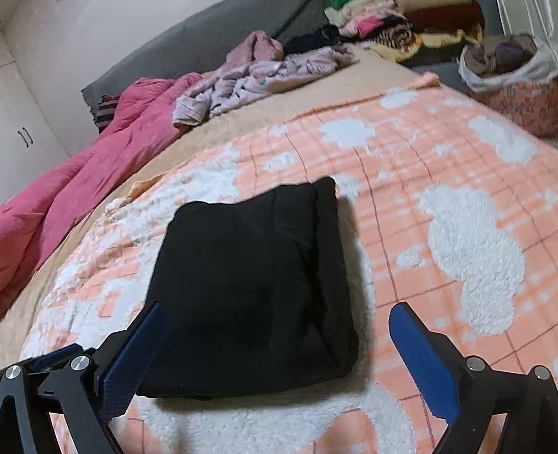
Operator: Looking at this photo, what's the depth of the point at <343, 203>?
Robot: Estimated at 31.5 centimeters.
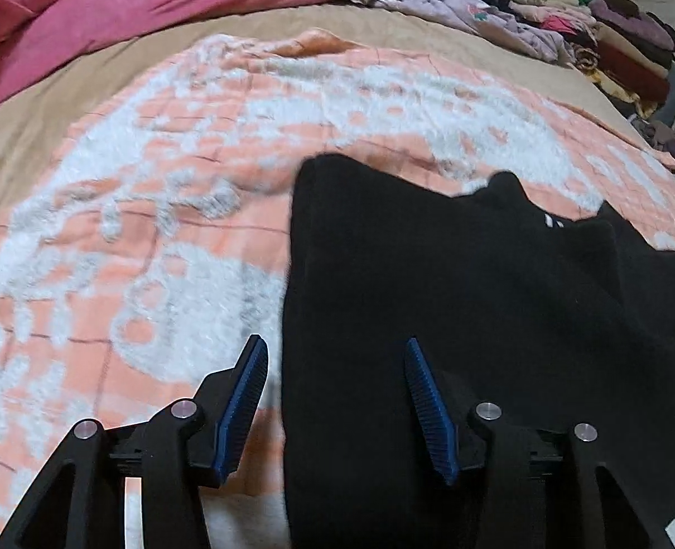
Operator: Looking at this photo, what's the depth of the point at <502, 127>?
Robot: Estimated at 30.6 centimeters.
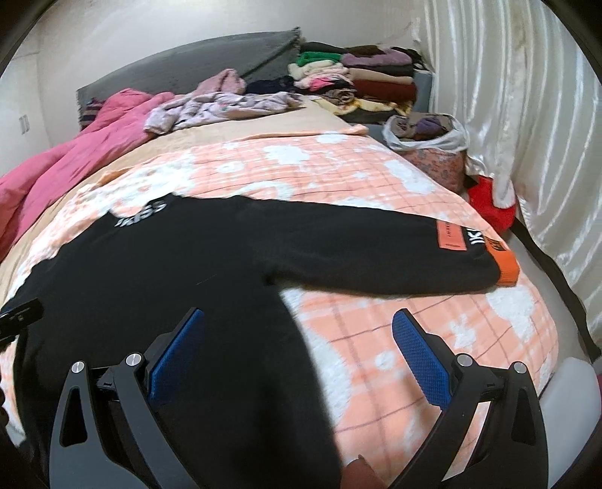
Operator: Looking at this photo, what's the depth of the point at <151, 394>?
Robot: Estimated at 5.1 centimeters.
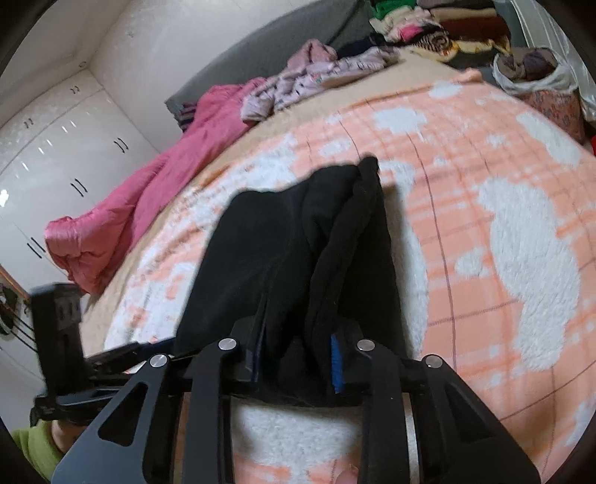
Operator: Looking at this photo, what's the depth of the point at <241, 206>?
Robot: Estimated at 27.8 centimeters.
